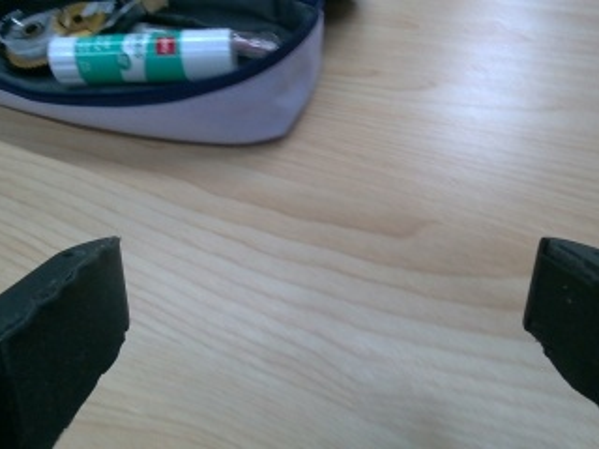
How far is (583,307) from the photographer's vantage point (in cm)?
7.2

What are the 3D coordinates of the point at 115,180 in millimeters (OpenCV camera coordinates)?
(-89, -21, 195)

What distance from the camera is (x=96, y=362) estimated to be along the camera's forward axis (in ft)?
0.24

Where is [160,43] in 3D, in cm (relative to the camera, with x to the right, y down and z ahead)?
(-7.1, -9.2, 20.5)

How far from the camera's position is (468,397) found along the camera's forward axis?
0.437 feet

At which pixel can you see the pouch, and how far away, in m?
(203,103), 0.180 m

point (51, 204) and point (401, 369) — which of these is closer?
point (401, 369)

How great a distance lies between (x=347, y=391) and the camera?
13.5cm

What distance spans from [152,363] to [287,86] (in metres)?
0.13

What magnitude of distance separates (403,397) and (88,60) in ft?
0.71

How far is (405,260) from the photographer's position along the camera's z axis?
0.537ft

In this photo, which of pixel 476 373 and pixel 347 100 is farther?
pixel 347 100

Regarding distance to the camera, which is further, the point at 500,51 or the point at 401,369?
the point at 500,51

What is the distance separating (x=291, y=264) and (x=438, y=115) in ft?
0.38

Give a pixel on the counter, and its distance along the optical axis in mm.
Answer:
[455,141], 202 mm

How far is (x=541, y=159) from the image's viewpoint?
0.19 metres

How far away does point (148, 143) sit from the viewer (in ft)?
0.69

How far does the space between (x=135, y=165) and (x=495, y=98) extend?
0.19 meters

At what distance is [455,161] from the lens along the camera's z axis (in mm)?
194
